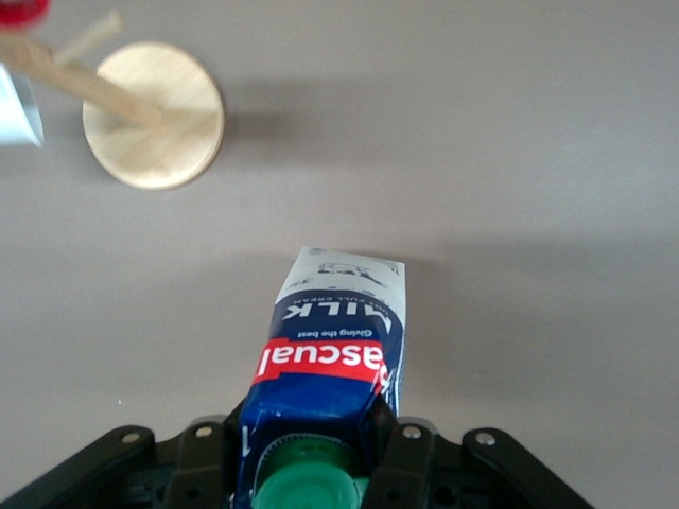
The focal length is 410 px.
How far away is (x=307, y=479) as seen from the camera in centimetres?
11.5

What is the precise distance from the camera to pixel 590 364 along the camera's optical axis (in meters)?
0.382

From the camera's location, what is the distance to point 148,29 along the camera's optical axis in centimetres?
36.4

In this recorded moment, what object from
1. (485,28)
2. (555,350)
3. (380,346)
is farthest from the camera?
(555,350)

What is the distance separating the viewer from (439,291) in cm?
37.9

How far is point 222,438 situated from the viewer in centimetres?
11.5

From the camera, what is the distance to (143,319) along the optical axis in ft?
1.288

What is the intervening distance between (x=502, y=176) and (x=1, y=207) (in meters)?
0.466

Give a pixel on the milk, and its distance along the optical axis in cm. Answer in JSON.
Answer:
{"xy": [329, 361], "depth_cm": 13.8}

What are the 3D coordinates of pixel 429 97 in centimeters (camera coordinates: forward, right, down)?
(36.2, 7.6, -14.3)

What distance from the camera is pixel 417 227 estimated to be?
374 mm

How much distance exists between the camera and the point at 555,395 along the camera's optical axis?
0.386 meters

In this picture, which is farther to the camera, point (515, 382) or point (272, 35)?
point (515, 382)

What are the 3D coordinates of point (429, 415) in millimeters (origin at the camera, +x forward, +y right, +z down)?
(393, 83, 150)

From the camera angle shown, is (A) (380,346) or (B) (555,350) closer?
(A) (380,346)

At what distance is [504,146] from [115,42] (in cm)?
36.1

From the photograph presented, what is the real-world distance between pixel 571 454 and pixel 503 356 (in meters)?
0.119

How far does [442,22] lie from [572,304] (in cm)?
27.8
